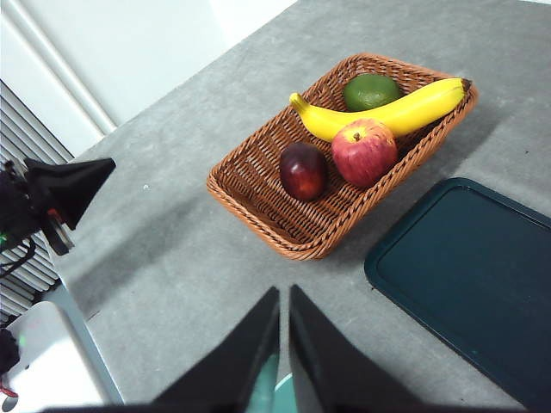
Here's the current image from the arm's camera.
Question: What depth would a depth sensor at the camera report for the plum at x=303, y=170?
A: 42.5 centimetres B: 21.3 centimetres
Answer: A

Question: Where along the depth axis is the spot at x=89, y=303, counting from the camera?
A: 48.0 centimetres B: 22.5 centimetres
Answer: A

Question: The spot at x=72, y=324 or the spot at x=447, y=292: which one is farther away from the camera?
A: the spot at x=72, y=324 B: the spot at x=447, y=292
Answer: A

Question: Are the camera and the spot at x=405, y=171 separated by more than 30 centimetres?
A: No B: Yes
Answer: B

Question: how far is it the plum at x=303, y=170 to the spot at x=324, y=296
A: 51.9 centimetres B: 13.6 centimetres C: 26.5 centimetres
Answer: B

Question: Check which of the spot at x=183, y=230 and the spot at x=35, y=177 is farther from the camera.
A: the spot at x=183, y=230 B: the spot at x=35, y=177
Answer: A

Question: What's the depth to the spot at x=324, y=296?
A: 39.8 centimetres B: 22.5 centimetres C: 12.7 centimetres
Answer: A

